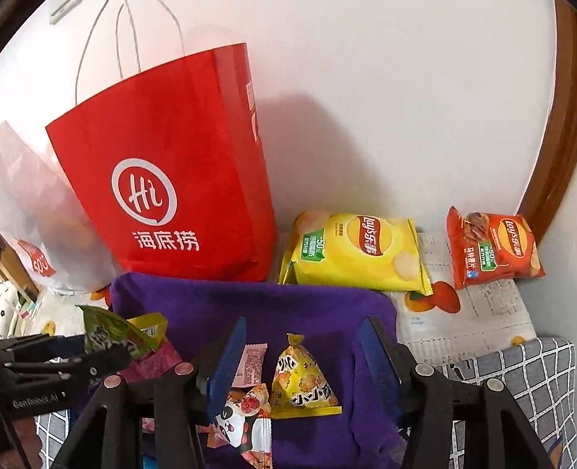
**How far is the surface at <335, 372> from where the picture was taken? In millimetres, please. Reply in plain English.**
In camera coordinates, the surface at <335, 372> has a depth of 220 millimetres.

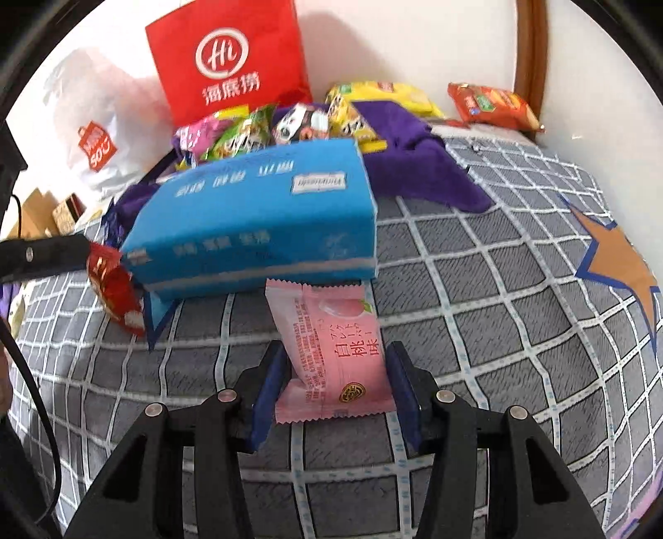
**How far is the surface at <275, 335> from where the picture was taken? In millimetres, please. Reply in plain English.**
In camera coordinates, the surface at <275, 335> has a depth of 135 millimetres.

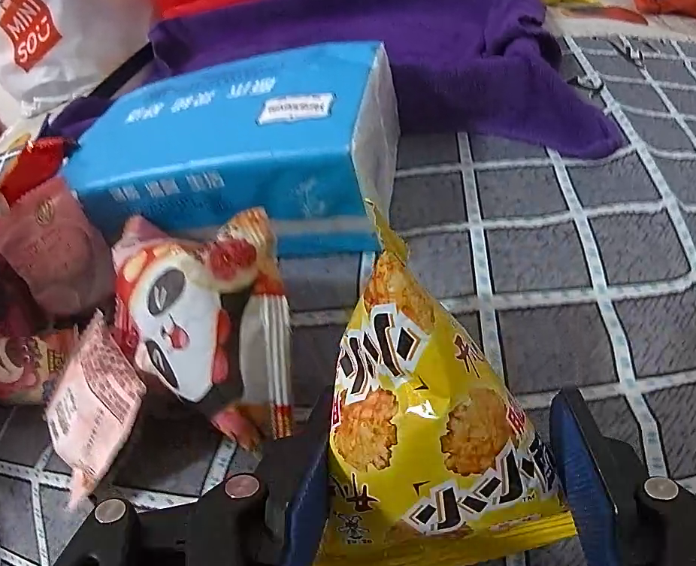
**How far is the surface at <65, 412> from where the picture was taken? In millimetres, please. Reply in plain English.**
In camera coordinates, the surface at <65, 412> has a depth of 136 millimetres.

